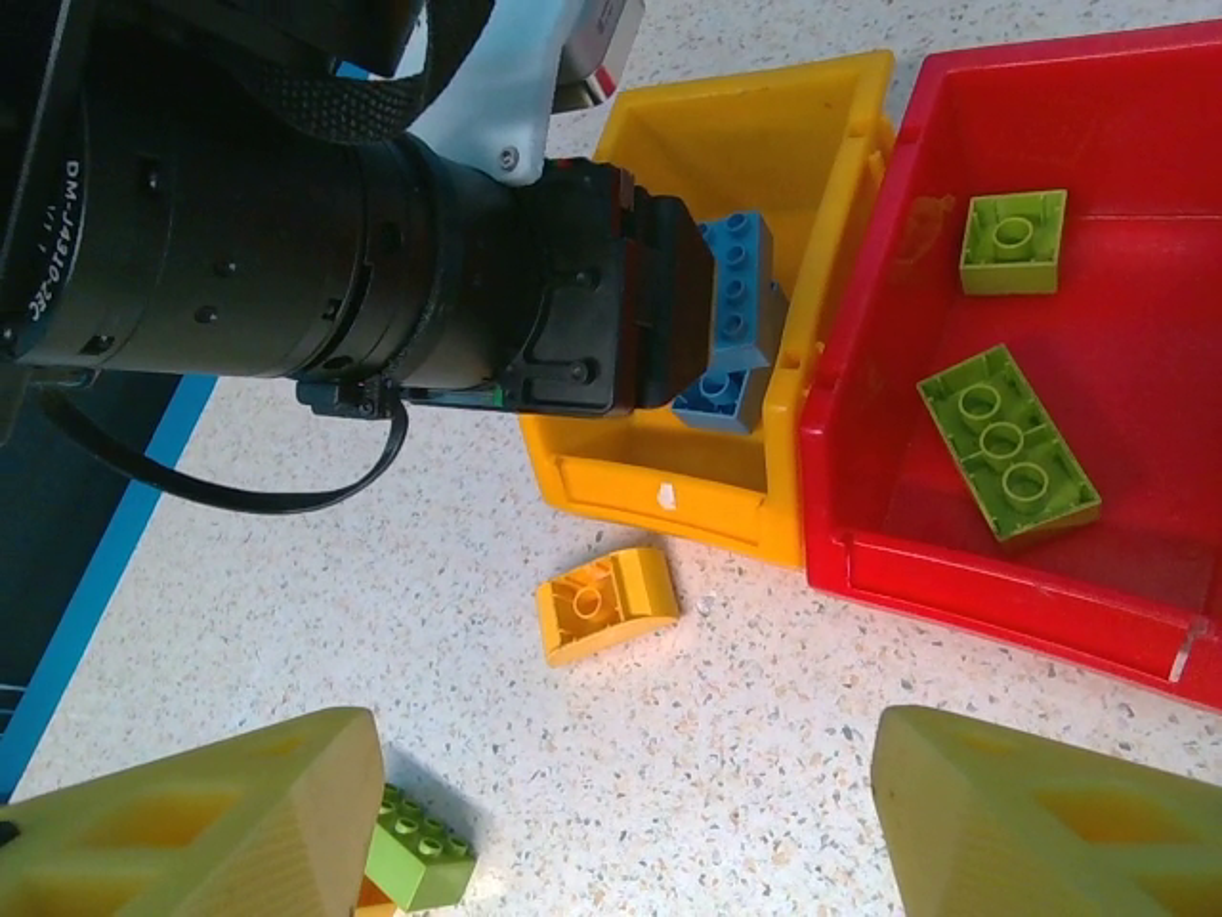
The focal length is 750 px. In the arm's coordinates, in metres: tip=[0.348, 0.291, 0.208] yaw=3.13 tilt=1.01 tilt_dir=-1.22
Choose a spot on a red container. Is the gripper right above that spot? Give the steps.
Red container: pixel (1110, 119)
Spot straight below the gripper: (912, 798)
Gap right in the image ≈ 0.105 m
Gap up in the image ≈ 0.192 m
Image right, in the arm's axes = (cos(yaw), sin(yaw)) = (cos(3.13), sin(3.13)) = (-1.000, 0.012)
Image up, in the arm's axes = (-sin(yaw), cos(yaw)) = (-0.012, -1.000)
Move = gap right · image right + gap up · image up = 0.105 · (-1.000, 0.012) + 0.192 · (-0.012, -1.000) = (-0.107, -0.191) m
New position = tip + move = (0.348, 0.291) + (-0.107, -0.191) = (0.241, 0.100) m
Distance to move = √((-0.107)² + (-0.191)²) = 0.219 m
Lined up (within 0.02 m)? 0.219 ≥ 0.02, so no
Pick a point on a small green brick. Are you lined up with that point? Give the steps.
Small green brick: pixel (422, 864)
Spot straight below the gripper: (912, 798)
Gap right in the image ≈ -0.183 m
Gap up in the image ≈ -0.021 m
Image right, in the arm's axes = (cos(yaw), sin(yaw)) = (cos(3.13), sin(3.13)) = (-1.000, 0.012)
Image up, in the arm's axes = (-sin(yaw), cos(yaw)) = (-0.012, -1.000)
Move = gap right · image right + gap up · image up = -0.183 · (-1.000, 0.012) + (-0.021) · (-0.012, -1.000) = (0.183, 0.019) m
New position = tip + move = (0.348, 0.291) + (0.183, 0.019) = (0.531, 0.310) m
Distance to move = √(0.183² + 0.019²) = 0.184 m
Lined up (within 0.02 m)? 0.184 ≥ 0.02, so no
